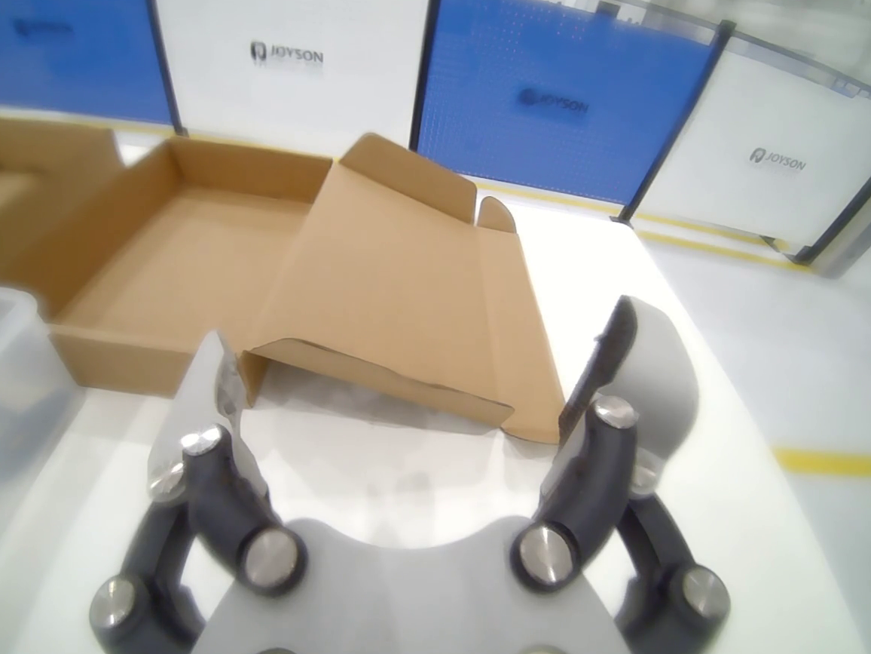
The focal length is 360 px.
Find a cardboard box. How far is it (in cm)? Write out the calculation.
Position in the image: (362, 269)
Edges: (45, 237), (534, 297)
Size in the image = sqrt((534 - 45)^2 + (297 - 237)^2) = 493 px
Physical size: about 48.5 cm
Distance = focal length * physical size / size in the image = 360 * 48.5 / 493 = 35.4 cm
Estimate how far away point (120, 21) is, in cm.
186.1
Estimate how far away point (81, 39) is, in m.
1.924
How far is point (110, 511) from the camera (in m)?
0.223
